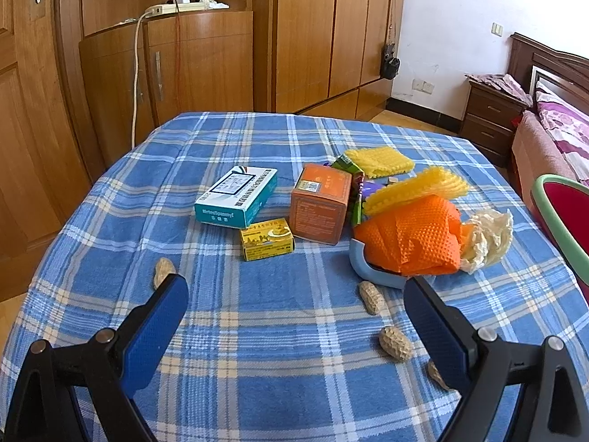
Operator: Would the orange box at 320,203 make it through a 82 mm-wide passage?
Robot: Yes
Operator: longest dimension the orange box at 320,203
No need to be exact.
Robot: Roughly 65 mm
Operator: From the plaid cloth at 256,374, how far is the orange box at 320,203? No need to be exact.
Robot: Roughly 132 mm
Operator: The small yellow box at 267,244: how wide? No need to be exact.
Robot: Roughly 41 mm
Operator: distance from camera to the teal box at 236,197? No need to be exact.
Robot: Roughly 233 mm
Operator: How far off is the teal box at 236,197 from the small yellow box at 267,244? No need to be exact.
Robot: Roughly 50 mm
